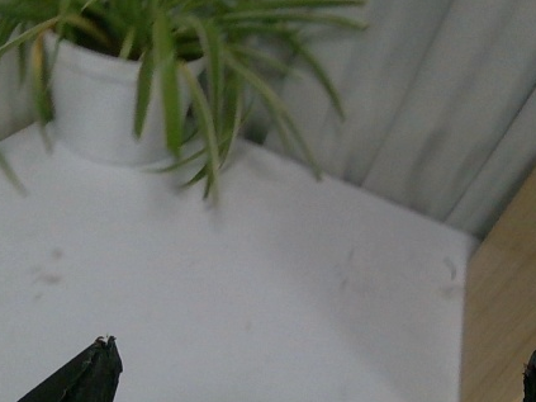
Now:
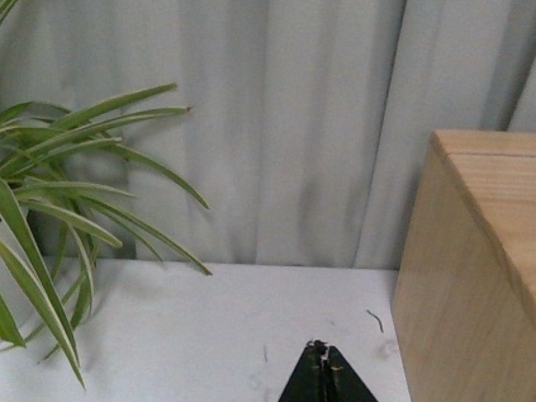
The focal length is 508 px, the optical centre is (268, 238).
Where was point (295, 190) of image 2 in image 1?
[424, 133]
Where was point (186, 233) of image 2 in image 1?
[314, 139]
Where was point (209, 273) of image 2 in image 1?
[320, 179]
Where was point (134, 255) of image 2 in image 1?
[263, 141]
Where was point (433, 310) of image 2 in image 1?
[516, 259]
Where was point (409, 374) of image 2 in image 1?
[467, 314]
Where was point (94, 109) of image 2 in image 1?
[287, 0]
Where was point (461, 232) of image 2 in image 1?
out of view
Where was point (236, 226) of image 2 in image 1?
[358, 148]
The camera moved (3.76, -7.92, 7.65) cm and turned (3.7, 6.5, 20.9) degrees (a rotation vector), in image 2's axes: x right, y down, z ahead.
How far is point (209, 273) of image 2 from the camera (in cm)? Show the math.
In image 1: (320, 179)
Lens distortion: small
Without the rotation = (320, 179) rotated by (-3.7, -6.5, -20.9) degrees = (245, 207)
Parallax in y = 207 - 273 = -66 px
Pixels from centre = 207 - 238 = -31 px
Depth = (focal length * move down - pixels from centre * move ahead) / parallax = (508 * (-7.92) - (-31) * 7.65) / (-66) = (-4023.36 - (-237.15)) / (-66) = -3786.21 / (-66) = 57.4 cm
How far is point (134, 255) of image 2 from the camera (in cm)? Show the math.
In image 1: (263, 141)
Lens distortion: small
Without the rotation = (263, 141) rotated by (-3.7, -6.5, -20.9) degrees = (178, 192)
Parallax in y = 192 - 255 = -63 px
Pixels from centre = 192 - 238 = -46 px
Depth = (focal length * move down - pixels from centre * move ahead) / parallax = (508 * (-7.92) - (-46) * 7.65) / (-63) = (-4023.36 - (-351.9)) / (-63) = -3671.46 / (-63) = 58.3 cm
